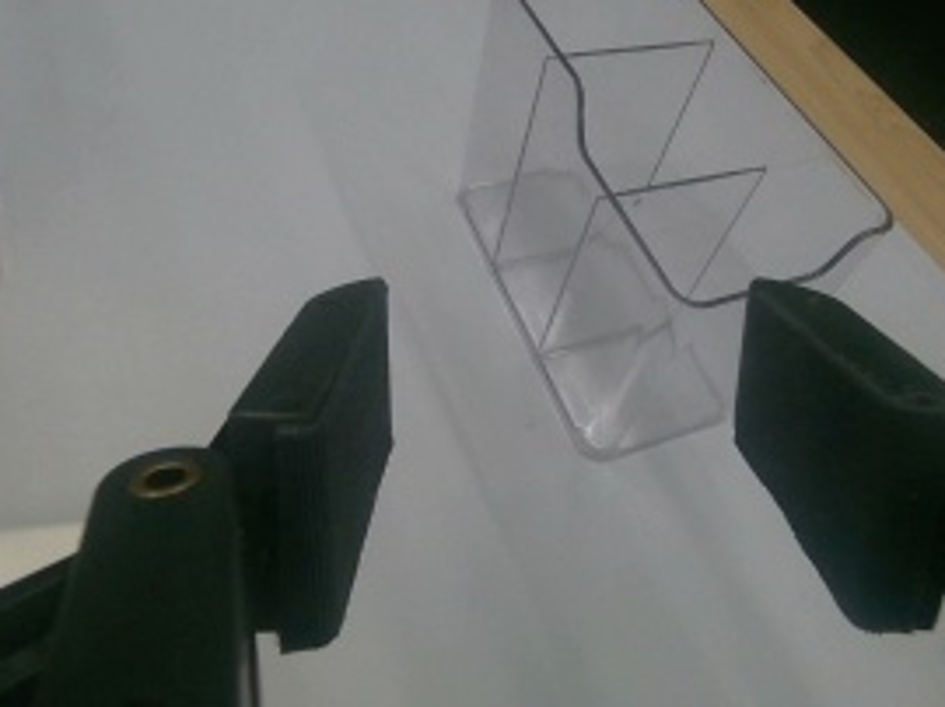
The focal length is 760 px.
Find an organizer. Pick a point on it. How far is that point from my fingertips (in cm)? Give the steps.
Where the fingertips would meet: pixel (542, 331), depth ≈ 11.2 cm
Organizer: pixel (659, 190), depth ≈ 21.7 cm
Forward = object depth − fingertip depth = 21.7 − 11.2 = 10.5 cm
Right of the fingertips ≈ 4.2 cm
Down from the fingertips ≈ -3.4 cm
Distance = √(forward² + right² + down²) = √(10.5² + 4.2² + (-3.4)²) = 11.8 cm
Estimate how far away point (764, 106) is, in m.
0.225
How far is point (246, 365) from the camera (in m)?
0.247
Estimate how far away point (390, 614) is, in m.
0.208
